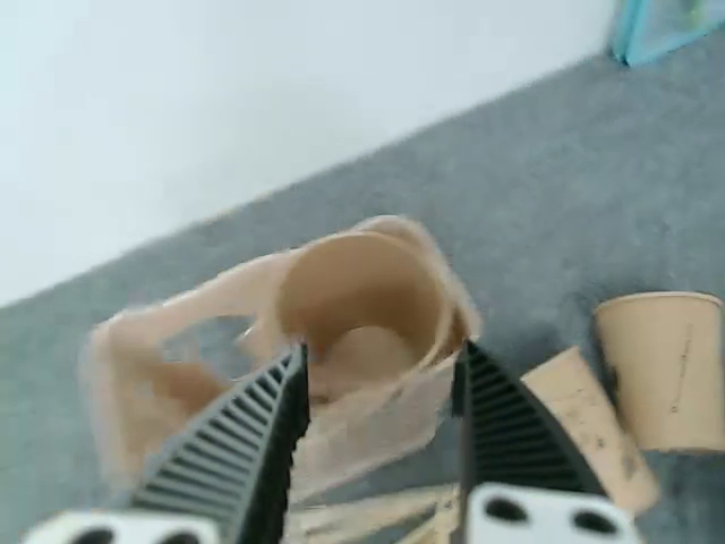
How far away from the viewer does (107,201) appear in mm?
369

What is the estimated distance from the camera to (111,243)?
1.262 feet

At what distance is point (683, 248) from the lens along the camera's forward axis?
13.38 inches

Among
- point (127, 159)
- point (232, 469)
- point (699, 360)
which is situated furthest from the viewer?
point (127, 159)

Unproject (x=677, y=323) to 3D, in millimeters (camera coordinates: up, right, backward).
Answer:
(-28, 163, -260)

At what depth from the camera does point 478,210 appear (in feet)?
1.129

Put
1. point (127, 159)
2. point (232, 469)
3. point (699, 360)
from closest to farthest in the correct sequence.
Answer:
point (232, 469) < point (699, 360) < point (127, 159)

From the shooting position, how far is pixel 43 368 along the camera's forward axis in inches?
13.27

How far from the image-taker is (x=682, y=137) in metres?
0.368

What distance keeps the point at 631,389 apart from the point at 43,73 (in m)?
0.379

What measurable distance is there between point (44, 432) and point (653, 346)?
35.5 cm

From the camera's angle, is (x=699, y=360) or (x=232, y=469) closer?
(x=232, y=469)

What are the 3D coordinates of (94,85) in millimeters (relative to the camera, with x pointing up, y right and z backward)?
(117, -166, -333)

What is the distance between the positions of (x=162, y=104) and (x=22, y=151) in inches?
3.76

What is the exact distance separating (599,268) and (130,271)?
1.024ft

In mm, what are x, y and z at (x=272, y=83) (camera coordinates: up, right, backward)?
(133, -58, -372)

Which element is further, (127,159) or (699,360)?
(127,159)

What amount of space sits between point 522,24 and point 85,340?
0.389 meters

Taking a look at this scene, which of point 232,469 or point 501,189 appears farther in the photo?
point 501,189

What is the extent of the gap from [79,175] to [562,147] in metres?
0.336

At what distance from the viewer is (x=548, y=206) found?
0.347 meters

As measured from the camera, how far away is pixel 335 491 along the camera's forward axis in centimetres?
29.0

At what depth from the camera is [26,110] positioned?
0.326 m
